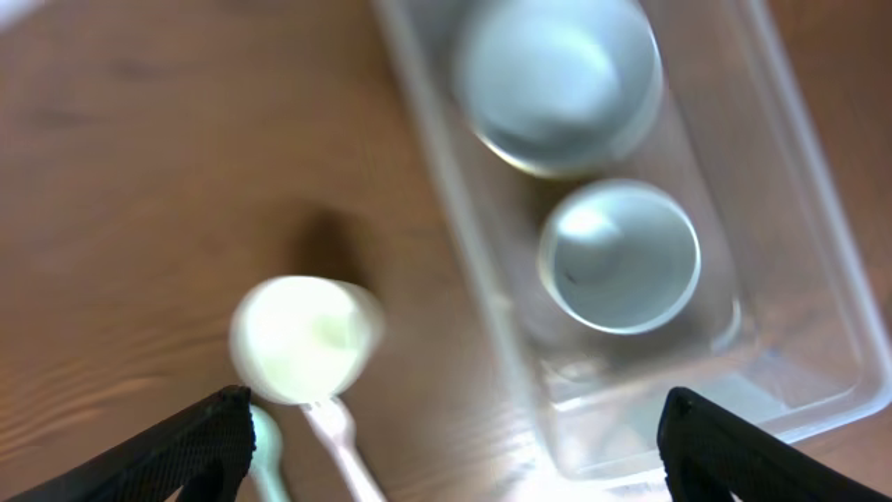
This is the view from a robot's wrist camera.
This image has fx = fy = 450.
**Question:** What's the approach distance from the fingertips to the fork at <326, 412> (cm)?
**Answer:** 19.8 cm

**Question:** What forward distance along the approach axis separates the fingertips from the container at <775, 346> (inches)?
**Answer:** 7.6 in

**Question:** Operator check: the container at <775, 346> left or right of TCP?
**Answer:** right

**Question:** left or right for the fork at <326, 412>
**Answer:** left

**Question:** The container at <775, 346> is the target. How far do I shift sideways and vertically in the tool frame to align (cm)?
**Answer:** 23.9 cm to the right, 13.4 cm down

